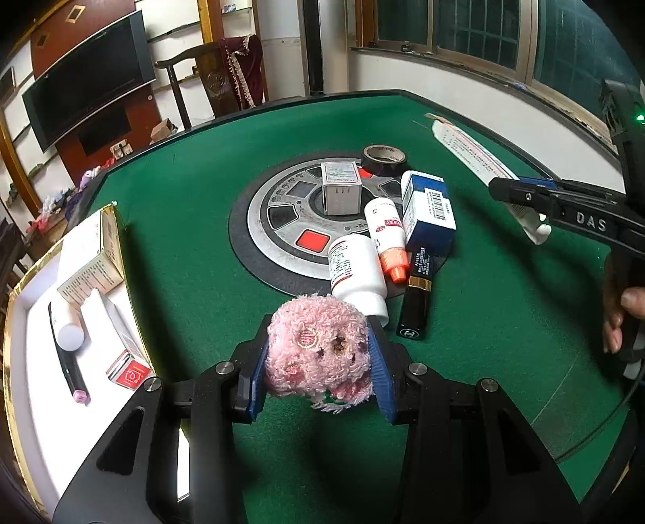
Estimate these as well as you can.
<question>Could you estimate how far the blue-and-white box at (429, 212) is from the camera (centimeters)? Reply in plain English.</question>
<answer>The camera sees the blue-and-white box at (429, 212) at a depth of 17.5 centimeters.</answer>
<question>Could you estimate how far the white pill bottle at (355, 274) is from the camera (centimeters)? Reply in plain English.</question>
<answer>The camera sees the white pill bottle at (355, 274) at a depth of 14.7 centimeters.</answer>
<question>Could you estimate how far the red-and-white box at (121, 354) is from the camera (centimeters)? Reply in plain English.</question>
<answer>The camera sees the red-and-white box at (121, 354) at a depth of 12.0 centimeters.</answer>
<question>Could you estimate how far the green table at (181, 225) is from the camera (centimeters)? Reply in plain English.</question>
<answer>The camera sees the green table at (181, 225) at a depth of 24.2 centimeters.</answer>
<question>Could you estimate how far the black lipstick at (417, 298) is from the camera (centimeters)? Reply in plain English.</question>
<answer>The camera sees the black lipstick at (417, 298) at a depth of 15.4 centimeters.</answer>
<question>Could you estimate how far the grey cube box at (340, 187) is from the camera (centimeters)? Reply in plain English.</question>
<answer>The camera sees the grey cube box at (340, 187) at a depth of 20.6 centimeters.</answer>
